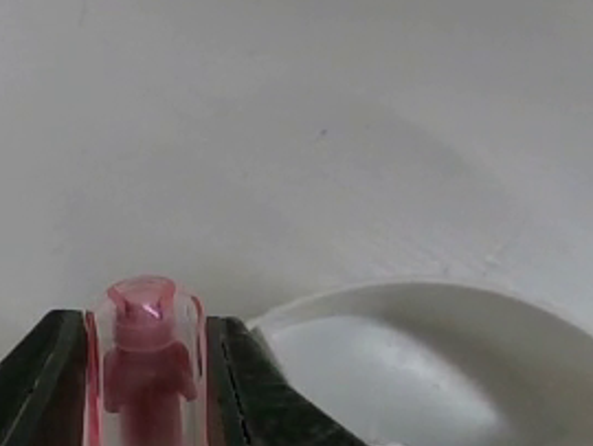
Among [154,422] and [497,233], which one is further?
[497,233]

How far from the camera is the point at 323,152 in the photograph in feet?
1.01

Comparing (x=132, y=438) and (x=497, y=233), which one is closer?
(x=132, y=438)

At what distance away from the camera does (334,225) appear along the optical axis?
30.5 cm

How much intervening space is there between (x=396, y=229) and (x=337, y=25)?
0.255 ft

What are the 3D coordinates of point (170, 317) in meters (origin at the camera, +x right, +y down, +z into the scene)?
(-0.022, 0.016, 0.148)

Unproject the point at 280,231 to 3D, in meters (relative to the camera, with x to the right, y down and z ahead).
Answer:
(-0.006, 0.003, 0.302)

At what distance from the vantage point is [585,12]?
0.33 m

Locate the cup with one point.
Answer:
[504,361]

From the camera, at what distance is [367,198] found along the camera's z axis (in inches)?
12.12

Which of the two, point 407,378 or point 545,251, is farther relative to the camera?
point 545,251

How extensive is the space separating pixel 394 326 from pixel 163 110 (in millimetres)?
110

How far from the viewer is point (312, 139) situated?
1.017 feet

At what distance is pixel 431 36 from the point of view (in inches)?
12.67

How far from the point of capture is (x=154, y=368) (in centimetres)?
14.7

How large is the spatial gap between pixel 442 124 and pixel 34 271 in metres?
0.15

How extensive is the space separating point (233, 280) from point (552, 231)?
0.11 m

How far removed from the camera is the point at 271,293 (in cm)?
29.8
